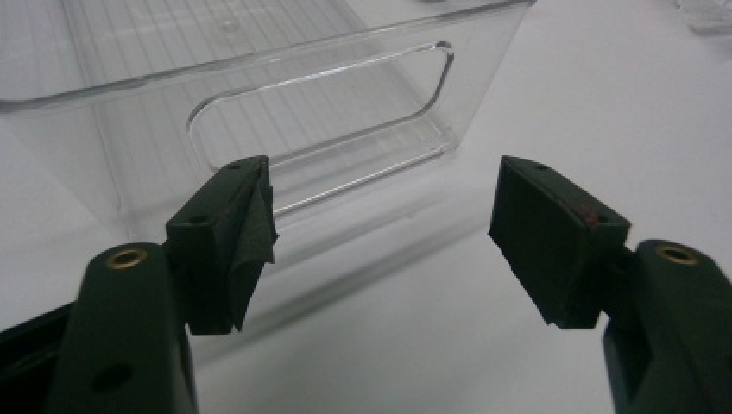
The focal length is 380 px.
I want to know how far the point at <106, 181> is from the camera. Around 10.1 centimeters
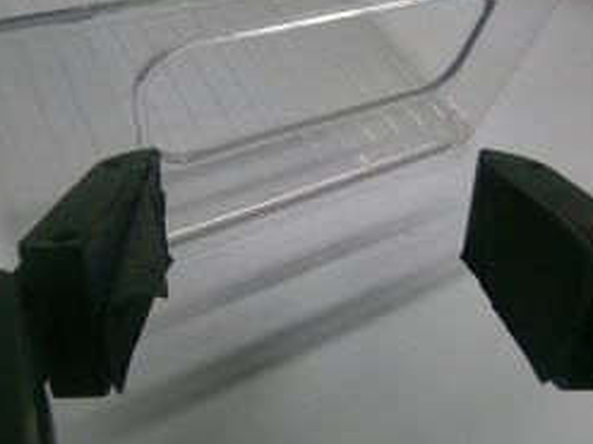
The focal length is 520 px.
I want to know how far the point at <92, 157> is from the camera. Around 9.9 centimeters
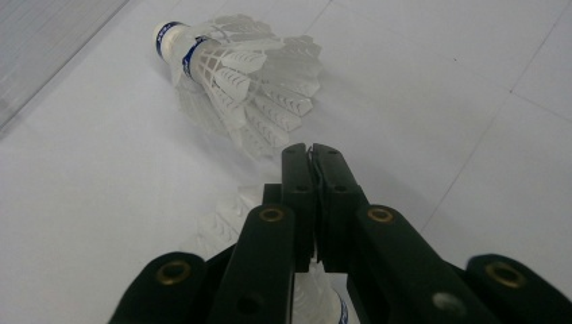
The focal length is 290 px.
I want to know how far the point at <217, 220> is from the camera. Around 15.8 centimeters
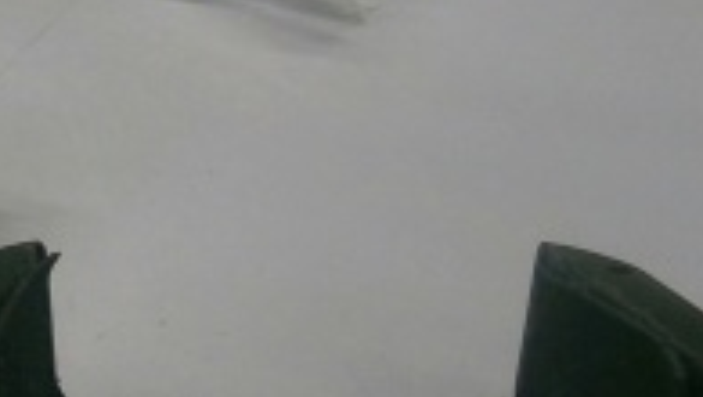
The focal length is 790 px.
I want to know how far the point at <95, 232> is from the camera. Around 19.2 centimeters
